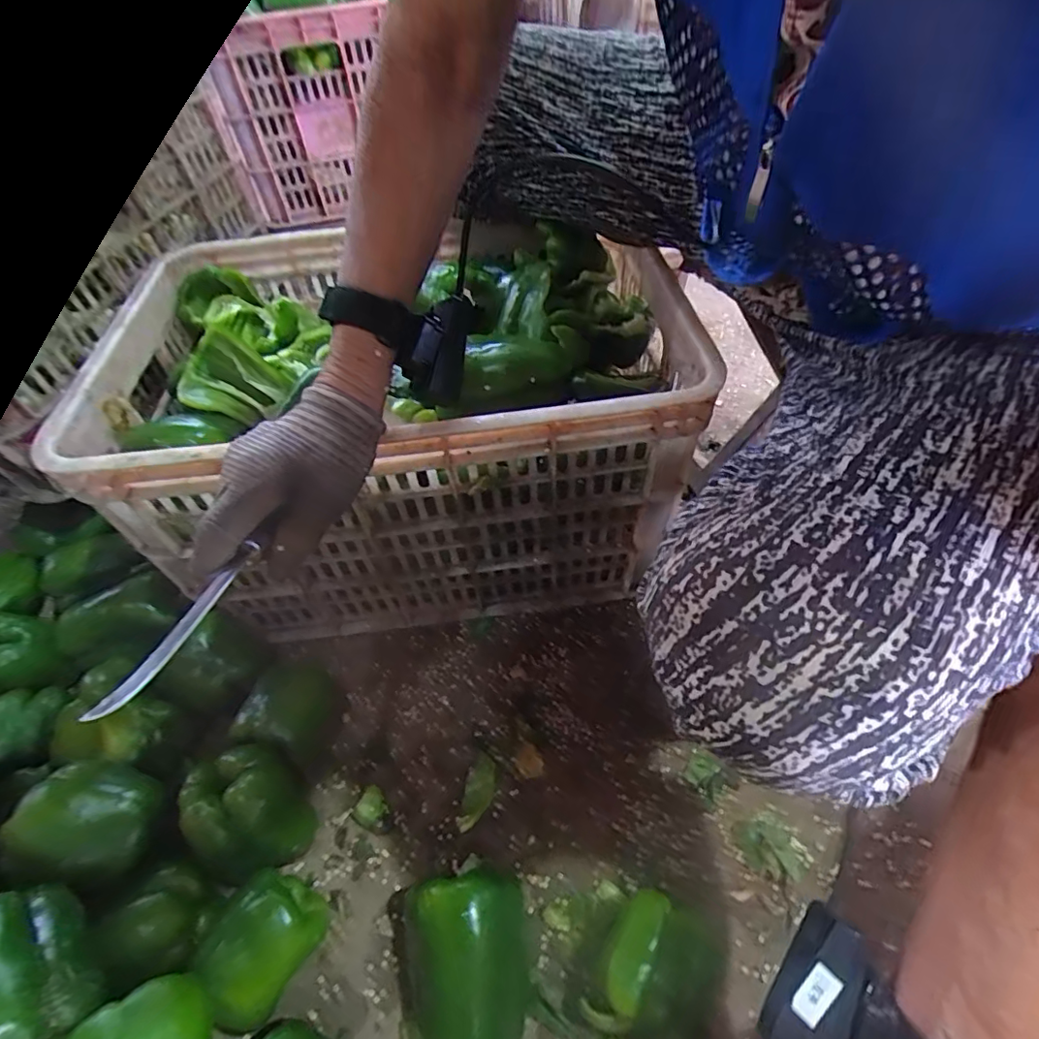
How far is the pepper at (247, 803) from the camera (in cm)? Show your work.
Opposite edges: (181, 836), (308, 786)
Physical span ≈ 11.4 cm
Span in the image = √((308 − 181)² + (836 − 786)²) = 136 px
Focal length ≈ 550 px
Depth = focal length × physical span ÷ span in the image = 550 × 11.4 ÷ 136 = 46.1 cm
